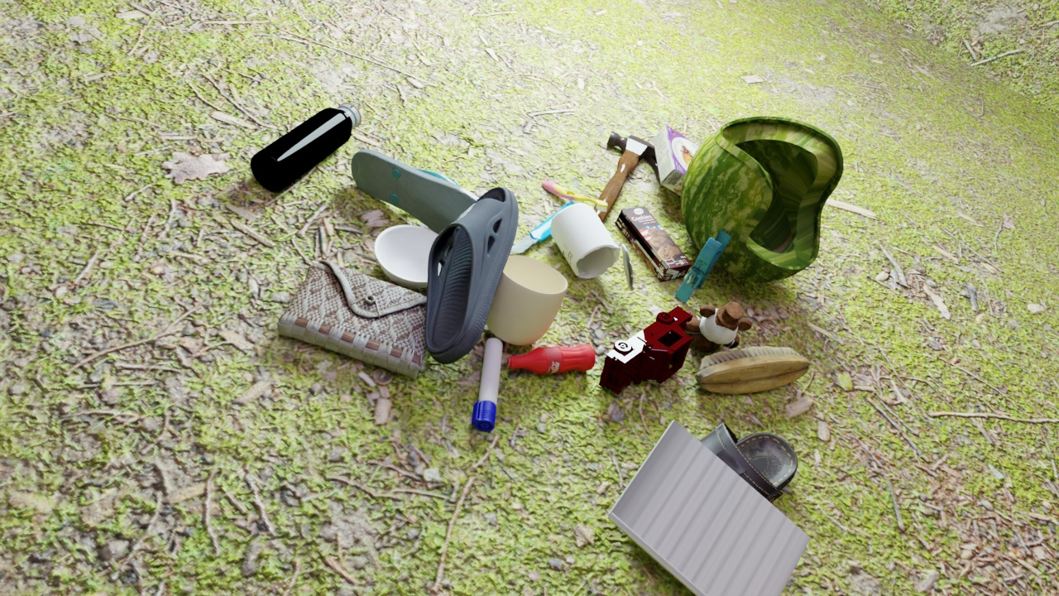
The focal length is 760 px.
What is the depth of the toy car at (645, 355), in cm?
104.4
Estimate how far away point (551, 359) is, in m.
0.986
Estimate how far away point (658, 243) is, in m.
1.233
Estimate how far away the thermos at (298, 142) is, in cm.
115.8
